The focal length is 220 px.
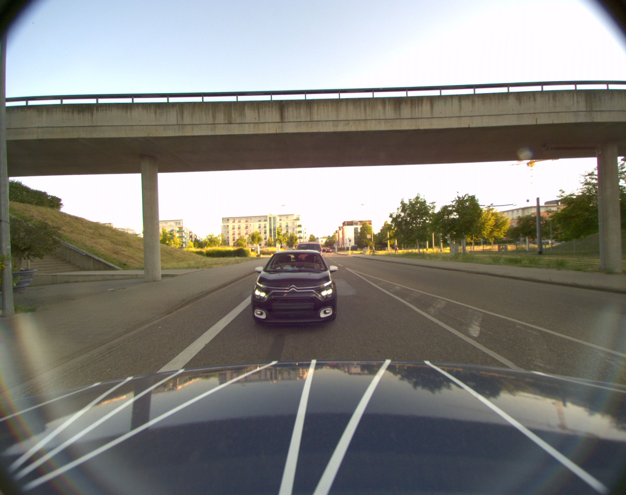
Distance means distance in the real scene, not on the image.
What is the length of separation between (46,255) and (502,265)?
23860 mm

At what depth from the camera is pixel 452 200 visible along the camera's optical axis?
20055mm

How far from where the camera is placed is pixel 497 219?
4614cm

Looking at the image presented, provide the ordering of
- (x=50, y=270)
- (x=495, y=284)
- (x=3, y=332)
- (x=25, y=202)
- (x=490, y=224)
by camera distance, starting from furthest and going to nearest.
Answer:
1. (x=490, y=224)
2. (x=25, y=202)
3. (x=50, y=270)
4. (x=495, y=284)
5. (x=3, y=332)

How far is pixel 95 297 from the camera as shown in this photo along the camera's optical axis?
7.41m

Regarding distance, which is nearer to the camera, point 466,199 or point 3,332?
point 3,332

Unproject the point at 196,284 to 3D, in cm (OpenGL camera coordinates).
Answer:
(-511, -149, -952)

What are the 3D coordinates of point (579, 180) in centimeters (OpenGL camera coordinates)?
(2723, 712, -2258)

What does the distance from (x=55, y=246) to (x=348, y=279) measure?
12675mm

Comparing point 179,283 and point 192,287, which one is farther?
point 179,283

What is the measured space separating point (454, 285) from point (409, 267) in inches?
299

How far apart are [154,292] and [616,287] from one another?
16251 millimetres

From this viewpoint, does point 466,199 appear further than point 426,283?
Yes

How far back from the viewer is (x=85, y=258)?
14.4 meters

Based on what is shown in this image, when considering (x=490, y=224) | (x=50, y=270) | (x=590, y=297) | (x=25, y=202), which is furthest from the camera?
(x=490, y=224)

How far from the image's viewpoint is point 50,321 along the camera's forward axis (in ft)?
16.6

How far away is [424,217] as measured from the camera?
25.8 metres

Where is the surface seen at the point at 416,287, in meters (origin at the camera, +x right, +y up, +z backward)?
(3.99, -1.49, -8.61)

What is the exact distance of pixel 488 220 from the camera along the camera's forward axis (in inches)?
1683

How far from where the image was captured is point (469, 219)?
18497 mm

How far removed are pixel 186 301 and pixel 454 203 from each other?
73.1ft

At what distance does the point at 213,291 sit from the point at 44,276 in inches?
418

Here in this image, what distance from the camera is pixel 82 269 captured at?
14366 mm
